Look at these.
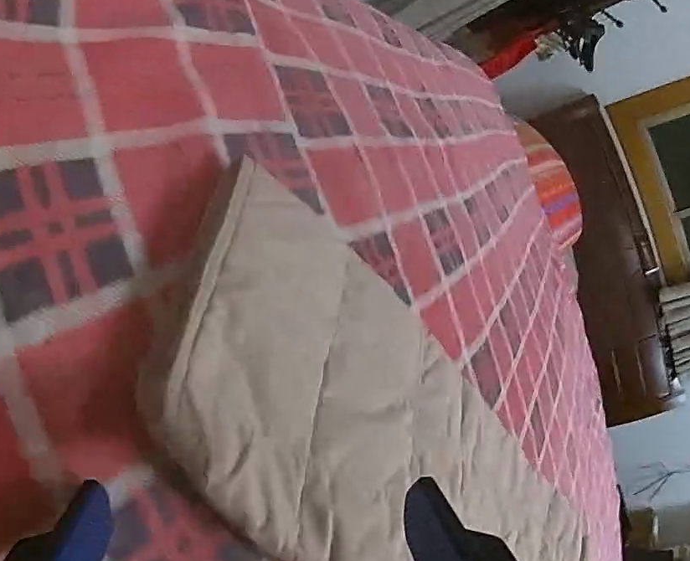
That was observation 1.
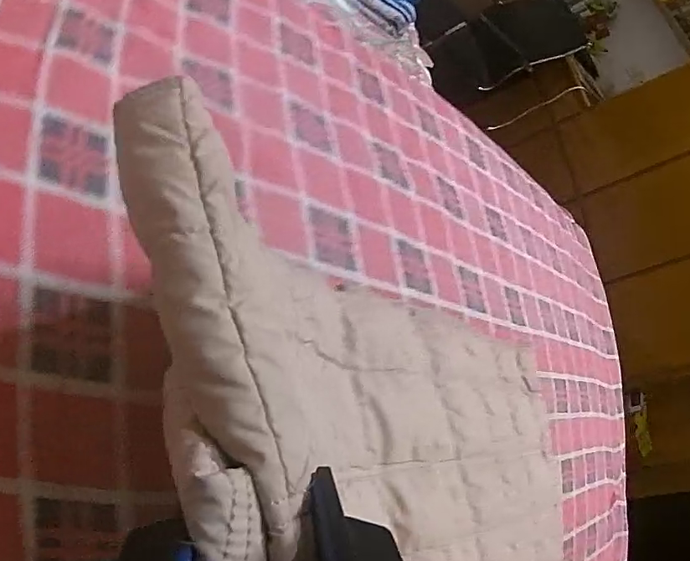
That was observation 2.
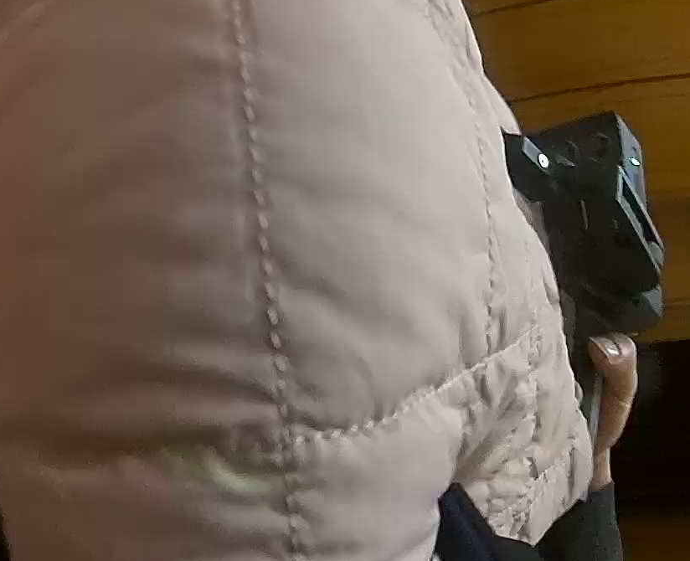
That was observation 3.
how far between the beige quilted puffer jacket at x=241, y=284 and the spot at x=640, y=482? About 2616 mm
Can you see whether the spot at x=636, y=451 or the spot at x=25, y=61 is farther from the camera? The spot at x=636, y=451
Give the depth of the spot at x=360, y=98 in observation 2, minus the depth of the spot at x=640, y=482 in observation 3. -1554 mm
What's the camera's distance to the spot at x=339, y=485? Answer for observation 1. About 152 mm
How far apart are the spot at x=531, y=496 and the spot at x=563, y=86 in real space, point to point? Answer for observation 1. About 2994 mm
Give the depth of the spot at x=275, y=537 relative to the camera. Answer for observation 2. About 97 mm
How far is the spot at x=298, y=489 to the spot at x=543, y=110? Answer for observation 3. About 1618 mm
